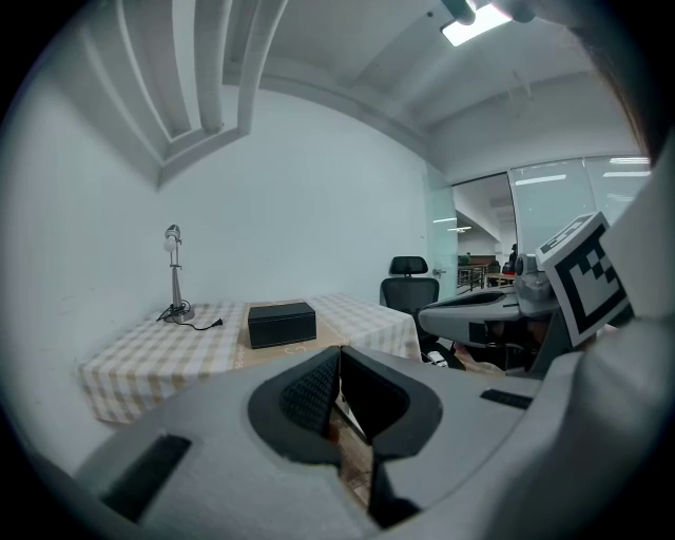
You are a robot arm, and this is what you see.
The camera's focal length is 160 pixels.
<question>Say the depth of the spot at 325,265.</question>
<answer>1.128m.</answer>
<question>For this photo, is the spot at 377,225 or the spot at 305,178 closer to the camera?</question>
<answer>The spot at 305,178.</answer>
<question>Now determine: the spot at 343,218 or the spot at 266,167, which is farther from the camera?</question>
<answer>The spot at 343,218.</answer>
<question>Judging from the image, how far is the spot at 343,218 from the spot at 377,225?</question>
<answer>0.355m.</answer>
